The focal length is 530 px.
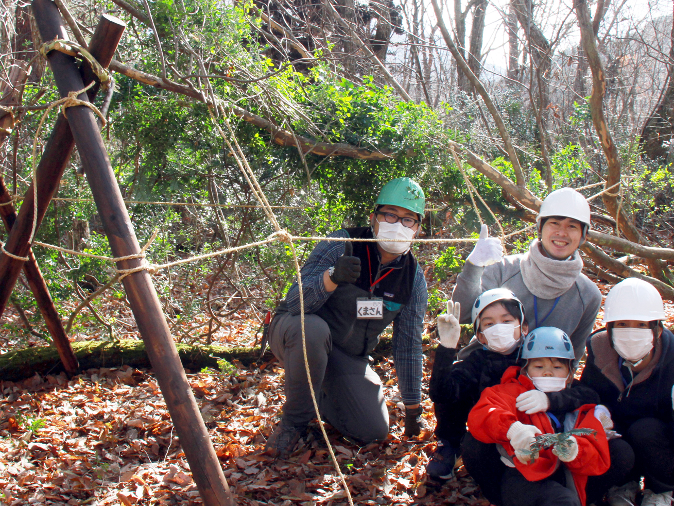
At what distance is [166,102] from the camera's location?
3.73m

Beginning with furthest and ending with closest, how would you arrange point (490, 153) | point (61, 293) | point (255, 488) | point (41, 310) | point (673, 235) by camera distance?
point (673, 235), point (490, 153), point (61, 293), point (41, 310), point (255, 488)

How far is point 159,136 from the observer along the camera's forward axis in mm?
3841

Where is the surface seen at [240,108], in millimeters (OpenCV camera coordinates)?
(-680, -1011, 3778)

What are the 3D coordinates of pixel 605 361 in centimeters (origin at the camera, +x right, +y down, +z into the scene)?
(132, 54, 262)

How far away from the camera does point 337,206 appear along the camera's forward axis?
4323mm

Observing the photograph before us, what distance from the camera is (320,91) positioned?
12.8 ft

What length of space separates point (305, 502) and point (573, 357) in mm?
1505

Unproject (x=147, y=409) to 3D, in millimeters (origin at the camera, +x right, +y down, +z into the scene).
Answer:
(-1308, 1078, 3645)

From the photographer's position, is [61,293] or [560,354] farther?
[61,293]

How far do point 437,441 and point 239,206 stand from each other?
2.17 metres

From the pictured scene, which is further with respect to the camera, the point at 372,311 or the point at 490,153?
the point at 490,153

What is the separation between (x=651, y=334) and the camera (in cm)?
246

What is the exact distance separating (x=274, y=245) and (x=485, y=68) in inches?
121

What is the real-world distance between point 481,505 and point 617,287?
50.0 inches

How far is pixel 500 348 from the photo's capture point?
2.57m

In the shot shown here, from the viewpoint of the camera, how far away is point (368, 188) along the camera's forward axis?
4086mm

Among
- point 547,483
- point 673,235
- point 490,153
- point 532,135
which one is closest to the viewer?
point 547,483

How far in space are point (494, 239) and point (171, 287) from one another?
3.26m

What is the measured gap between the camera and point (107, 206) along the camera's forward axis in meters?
1.88

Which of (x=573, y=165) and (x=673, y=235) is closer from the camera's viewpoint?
(x=573, y=165)

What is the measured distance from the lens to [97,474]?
9.29 feet

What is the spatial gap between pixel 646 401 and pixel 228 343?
141 inches
